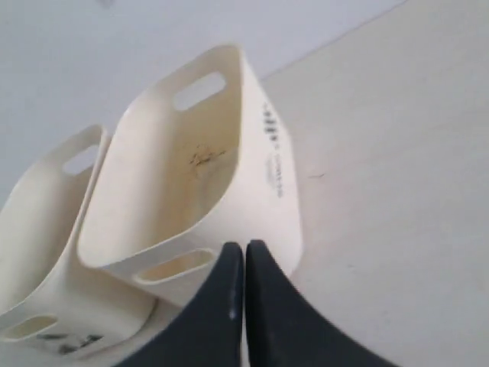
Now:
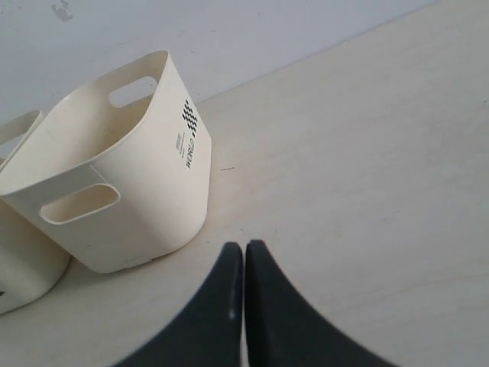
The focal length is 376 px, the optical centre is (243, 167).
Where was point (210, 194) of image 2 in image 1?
[301, 215]
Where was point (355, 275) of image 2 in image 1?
out of view
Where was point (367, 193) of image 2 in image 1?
out of view
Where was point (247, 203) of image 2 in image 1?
[351, 232]
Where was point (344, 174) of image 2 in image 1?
[476, 199]
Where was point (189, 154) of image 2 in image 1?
[278, 178]
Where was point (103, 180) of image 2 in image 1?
[202, 246]
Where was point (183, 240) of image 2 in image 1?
hidden
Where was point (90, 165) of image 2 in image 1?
[188, 237]
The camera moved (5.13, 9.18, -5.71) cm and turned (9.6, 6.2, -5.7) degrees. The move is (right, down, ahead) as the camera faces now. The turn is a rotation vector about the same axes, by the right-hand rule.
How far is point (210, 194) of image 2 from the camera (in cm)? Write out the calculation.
In image 1: (301, 215)
Lens distortion: small
With the camera's turn undone = (301, 215) rotated by (-9.6, -6.2, 5.7) degrees = (253, 284)
Shift in y = 284 − 194 = 90 px
Pixels from centre = 284 − 167 = 117 px
Depth = (focal length × move down − pixels from centre × move ahead) / shift = (376 × 9.18 − 117 × (-5.71)) / 90 = (3451.68 − (-668.07)) / 90 = 4119.75 / 90 = 45.8 cm
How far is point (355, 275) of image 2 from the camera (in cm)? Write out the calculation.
In image 1: out of view, so can't triangulate
Depth ≈ 29.5 cm
